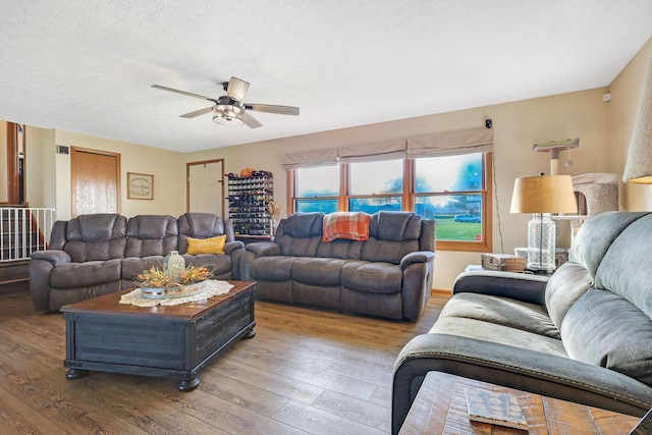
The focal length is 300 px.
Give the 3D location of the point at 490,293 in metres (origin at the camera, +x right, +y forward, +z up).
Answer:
(1.14, 2.05, -0.53)

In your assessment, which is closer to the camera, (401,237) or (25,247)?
(401,237)

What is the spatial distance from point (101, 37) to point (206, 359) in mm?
2457

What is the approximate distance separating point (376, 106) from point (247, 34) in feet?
6.30

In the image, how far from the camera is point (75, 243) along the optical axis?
3.84 m

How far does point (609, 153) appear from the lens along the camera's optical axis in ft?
10.0

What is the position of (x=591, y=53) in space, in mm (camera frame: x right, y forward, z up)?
(2199, 2455, 1359)

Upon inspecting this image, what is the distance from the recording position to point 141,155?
5.59 m

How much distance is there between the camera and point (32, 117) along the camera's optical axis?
12.9 feet

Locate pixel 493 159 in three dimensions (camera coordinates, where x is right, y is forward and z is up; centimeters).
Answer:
(208, 368, 72)

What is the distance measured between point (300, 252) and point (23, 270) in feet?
13.1

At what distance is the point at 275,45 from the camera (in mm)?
2322

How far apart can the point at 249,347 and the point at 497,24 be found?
9.94ft

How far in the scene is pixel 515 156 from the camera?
3553 millimetres

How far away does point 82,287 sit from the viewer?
334cm

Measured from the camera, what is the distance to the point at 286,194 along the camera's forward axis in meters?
5.19

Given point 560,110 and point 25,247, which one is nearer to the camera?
point 560,110

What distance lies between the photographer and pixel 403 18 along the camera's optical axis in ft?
6.61

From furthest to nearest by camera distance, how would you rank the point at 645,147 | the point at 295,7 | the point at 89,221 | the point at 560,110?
the point at 89,221, the point at 560,110, the point at 295,7, the point at 645,147

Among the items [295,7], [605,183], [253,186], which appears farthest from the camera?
[253,186]

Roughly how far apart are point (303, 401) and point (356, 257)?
2136 mm

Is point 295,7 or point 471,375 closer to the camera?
point 471,375

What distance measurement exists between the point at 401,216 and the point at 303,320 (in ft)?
5.61
